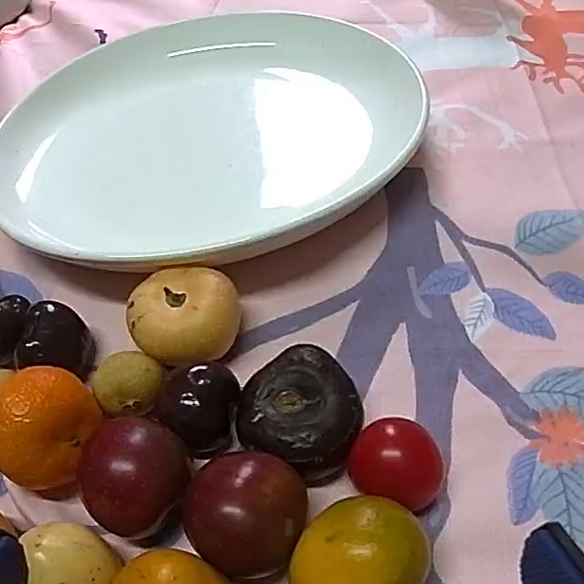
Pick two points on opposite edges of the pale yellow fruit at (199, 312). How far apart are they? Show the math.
Real size ~ 4.6 cm
Endpoints: (126, 324), (241, 306)
Size in the image = sqrt((241 - 126)**2 + (324 - 306)**2) = 116 px
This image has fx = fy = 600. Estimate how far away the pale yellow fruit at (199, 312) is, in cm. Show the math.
Depth = focal length * real size / size in the image = 600 * 4.6 / 116 = 23.8 cm
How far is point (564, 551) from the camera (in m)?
0.09
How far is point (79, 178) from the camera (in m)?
0.32
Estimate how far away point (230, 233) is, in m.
0.28
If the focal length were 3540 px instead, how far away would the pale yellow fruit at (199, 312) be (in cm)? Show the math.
Depth = focal length * real size / size in the image = 3540 * 4.6 / 116 = 140.4 cm
